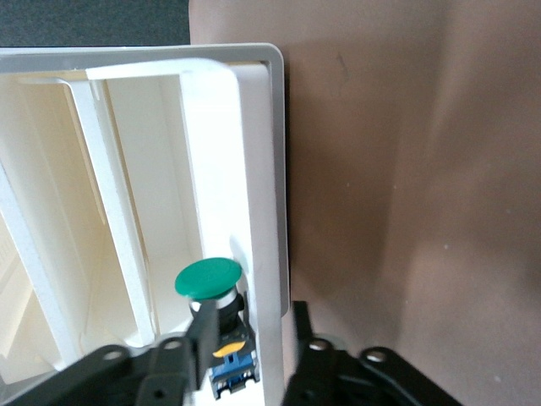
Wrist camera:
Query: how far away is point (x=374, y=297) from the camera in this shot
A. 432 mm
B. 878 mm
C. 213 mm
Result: C
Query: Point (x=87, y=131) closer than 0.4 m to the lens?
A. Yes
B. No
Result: A
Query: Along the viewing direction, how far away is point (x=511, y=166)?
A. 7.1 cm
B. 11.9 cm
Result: B
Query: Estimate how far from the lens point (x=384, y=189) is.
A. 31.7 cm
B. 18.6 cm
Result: B
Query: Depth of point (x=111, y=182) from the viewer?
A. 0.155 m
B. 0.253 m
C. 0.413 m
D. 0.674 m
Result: B
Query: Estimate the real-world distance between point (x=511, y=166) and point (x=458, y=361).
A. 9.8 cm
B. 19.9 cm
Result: A
